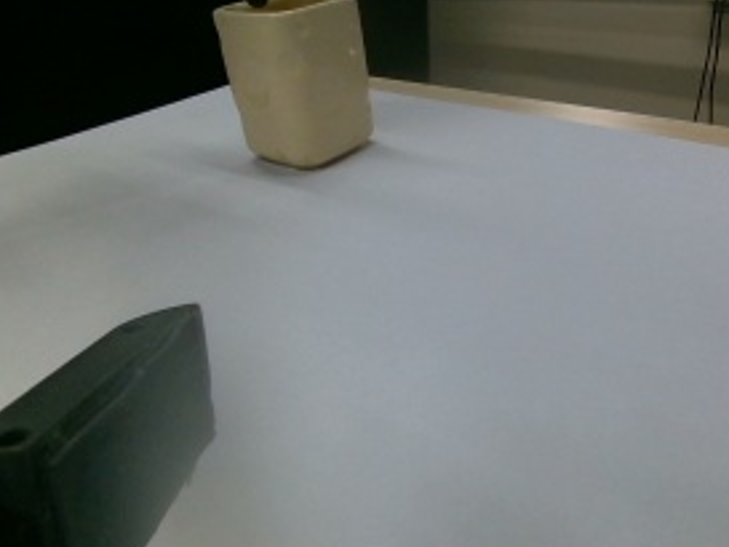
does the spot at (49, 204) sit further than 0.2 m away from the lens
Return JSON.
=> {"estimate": true}
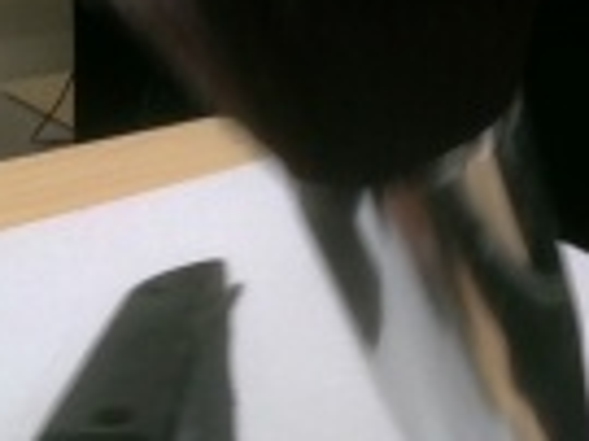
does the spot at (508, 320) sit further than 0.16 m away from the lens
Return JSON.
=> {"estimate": false}
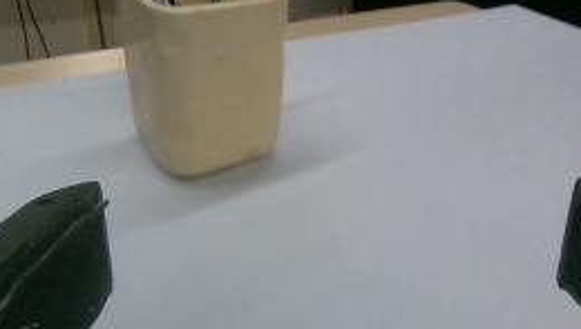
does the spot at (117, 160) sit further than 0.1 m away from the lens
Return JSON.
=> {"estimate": true}
